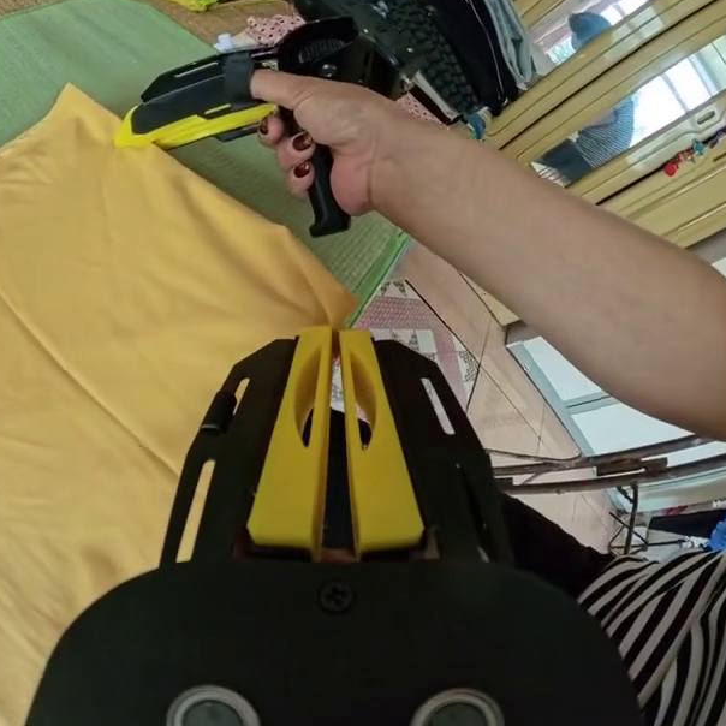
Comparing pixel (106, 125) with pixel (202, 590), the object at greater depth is pixel (106, 125).
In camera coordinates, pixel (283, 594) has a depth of 5 cm.
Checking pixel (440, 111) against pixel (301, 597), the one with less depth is pixel (301, 597).
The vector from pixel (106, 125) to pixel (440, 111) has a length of 48 cm.
